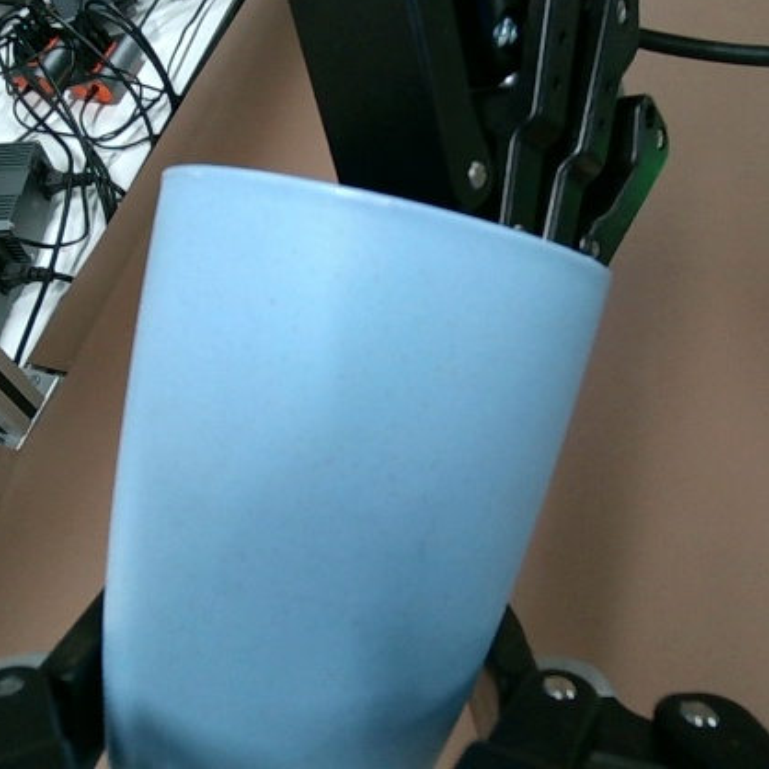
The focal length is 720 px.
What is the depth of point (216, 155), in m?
0.733
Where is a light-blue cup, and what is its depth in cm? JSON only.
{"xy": [357, 363], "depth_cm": 9.4}
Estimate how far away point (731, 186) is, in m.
0.654
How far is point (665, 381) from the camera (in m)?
0.565
